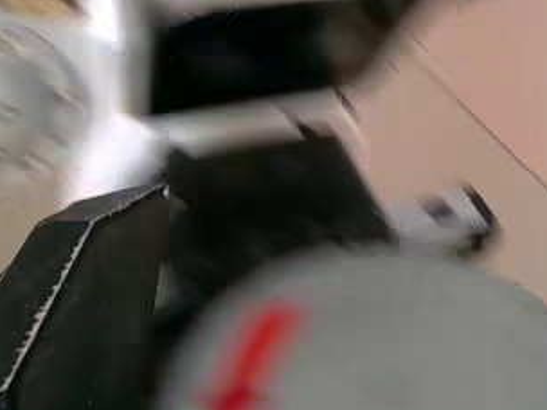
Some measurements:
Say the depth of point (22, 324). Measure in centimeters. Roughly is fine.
Approx. 7 cm
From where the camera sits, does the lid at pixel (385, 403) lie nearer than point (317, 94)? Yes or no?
Yes
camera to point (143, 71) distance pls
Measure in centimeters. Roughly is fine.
Approx. 10 cm
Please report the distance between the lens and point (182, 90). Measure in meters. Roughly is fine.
Approx. 0.11 m
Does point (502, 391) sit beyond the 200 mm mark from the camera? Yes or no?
No
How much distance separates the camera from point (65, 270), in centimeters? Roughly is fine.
Approx. 7 cm
